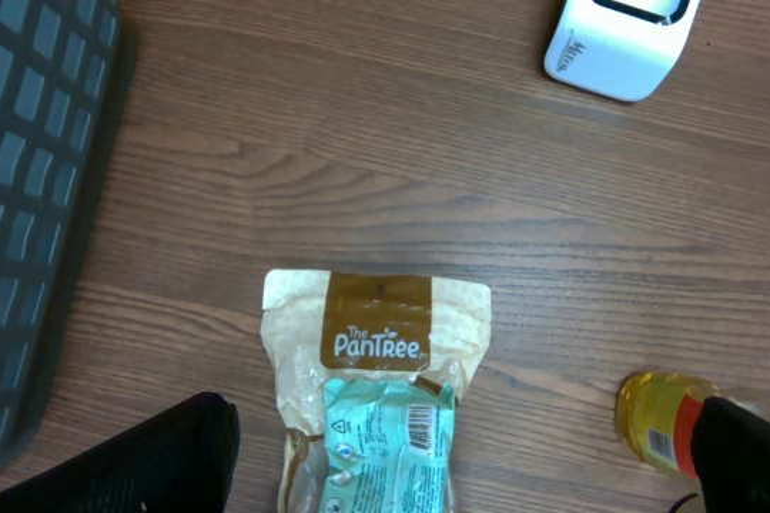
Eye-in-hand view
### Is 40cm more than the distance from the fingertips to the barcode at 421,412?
yes

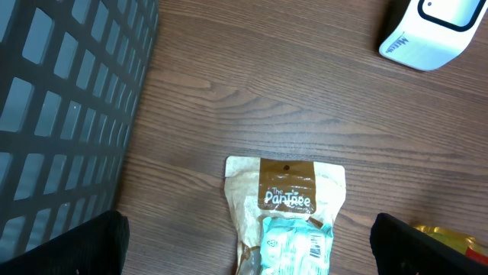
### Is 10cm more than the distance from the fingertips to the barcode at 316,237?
no

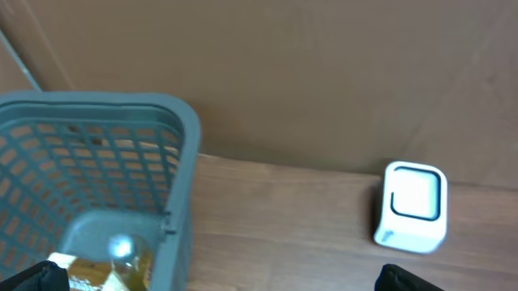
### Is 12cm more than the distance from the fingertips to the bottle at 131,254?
no

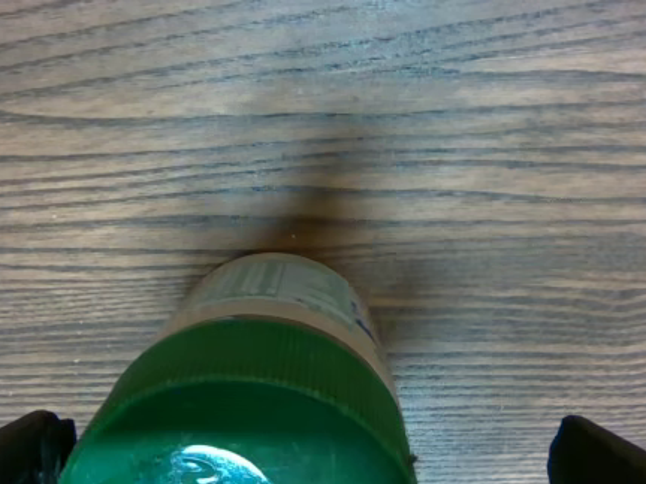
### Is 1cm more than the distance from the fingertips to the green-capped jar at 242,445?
no

